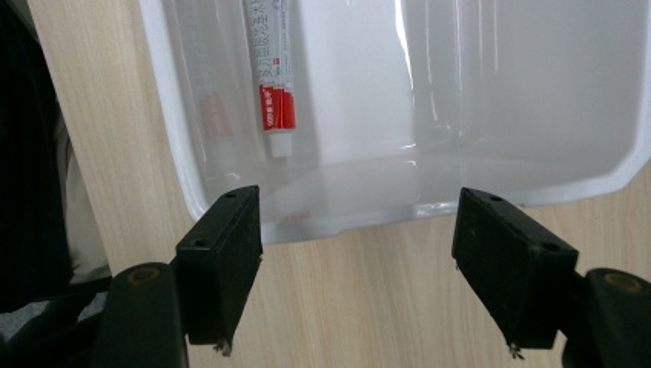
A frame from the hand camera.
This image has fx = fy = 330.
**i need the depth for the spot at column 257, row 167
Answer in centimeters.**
24.4cm.

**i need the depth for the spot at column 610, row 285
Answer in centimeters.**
6.3cm.

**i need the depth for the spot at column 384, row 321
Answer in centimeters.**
27.8cm.

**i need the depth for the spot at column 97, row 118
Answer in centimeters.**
22.6cm.

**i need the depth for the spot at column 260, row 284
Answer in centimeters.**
26.2cm.

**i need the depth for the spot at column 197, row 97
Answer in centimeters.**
22.9cm.

